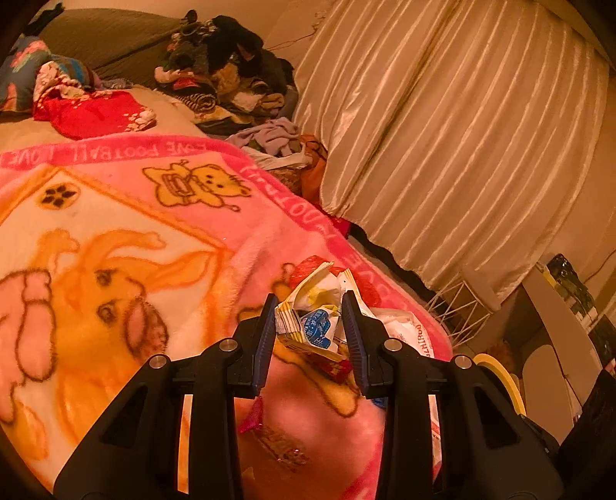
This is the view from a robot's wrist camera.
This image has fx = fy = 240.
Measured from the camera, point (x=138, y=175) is 13.7 in away.
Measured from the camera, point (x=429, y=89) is 42.0 in away.
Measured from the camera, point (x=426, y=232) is 52.1 in away.
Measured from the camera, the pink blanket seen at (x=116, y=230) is 9.3 in away.
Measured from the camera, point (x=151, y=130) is 22.2 in away.
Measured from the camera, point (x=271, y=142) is 51.1 in away.
